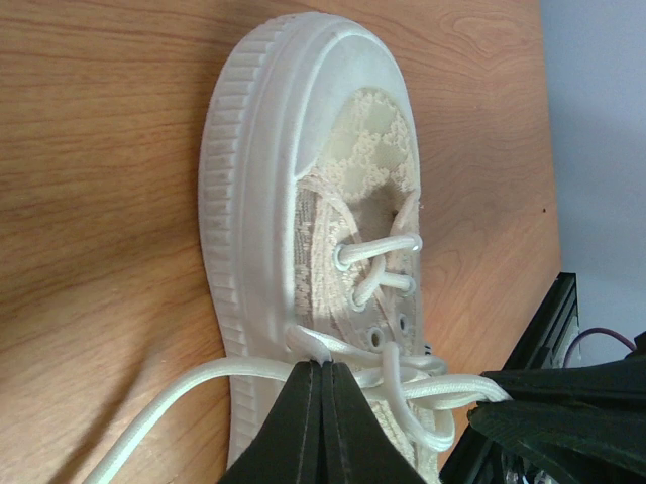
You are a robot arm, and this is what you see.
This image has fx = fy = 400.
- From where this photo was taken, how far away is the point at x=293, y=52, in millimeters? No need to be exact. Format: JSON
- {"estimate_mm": 126}
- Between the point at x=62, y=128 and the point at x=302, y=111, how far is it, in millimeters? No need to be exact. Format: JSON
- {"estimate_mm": 70}
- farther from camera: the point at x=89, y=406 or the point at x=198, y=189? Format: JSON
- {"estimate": "point at x=198, y=189"}
